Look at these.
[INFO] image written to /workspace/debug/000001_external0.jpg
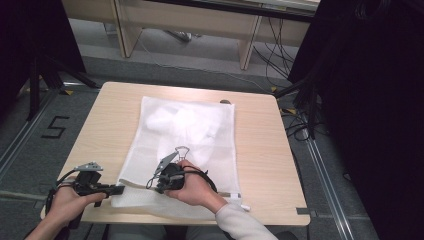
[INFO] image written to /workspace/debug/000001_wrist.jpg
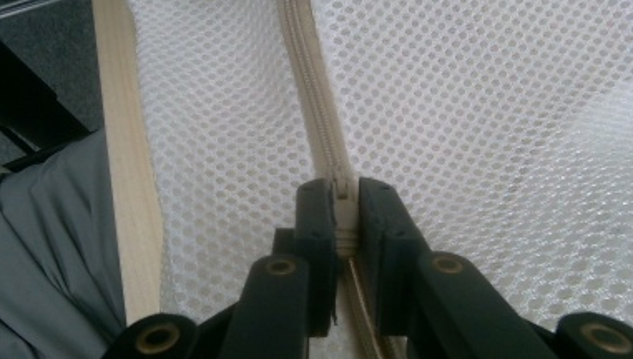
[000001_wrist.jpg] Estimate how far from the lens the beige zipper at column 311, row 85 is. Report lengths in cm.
12.1 centimetres
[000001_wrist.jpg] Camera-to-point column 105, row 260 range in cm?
20.3 centimetres
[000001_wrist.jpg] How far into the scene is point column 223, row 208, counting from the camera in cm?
10.7 centimetres
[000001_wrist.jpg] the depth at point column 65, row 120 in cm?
38.0 centimetres
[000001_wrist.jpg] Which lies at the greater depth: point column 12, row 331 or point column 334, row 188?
point column 12, row 331
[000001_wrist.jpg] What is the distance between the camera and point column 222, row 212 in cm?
10.7 centimetres
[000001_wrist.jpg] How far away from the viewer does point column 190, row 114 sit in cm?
12.4 centimetres
